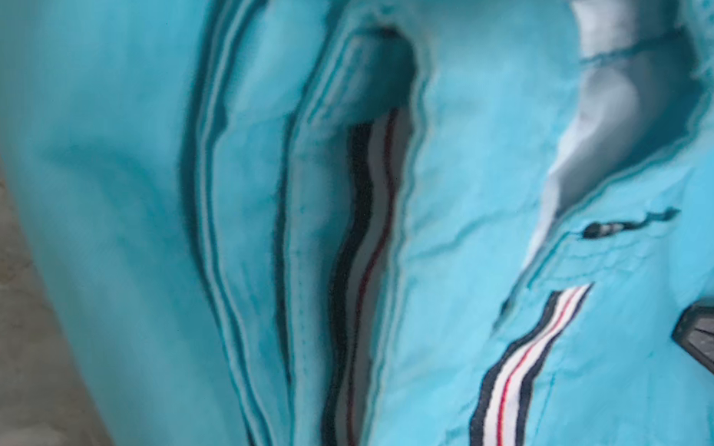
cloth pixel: (523, 174)
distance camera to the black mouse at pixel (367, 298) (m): not in this picture
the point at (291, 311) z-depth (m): 0.09
